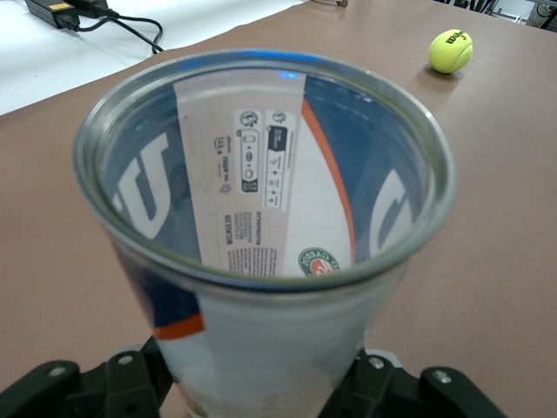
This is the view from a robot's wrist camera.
1. How far does the can @ x=261, y=219 lie from the point of view of this shot? No need to be exact. Write numbers in words.
one hundred forty-eight millimetres
2. Relative to the claw's center line in the wrist camera, how far up or down is the can @ x=261, y=219? No need to be exact. Write numbers in words.
up: sixty-one millimetres
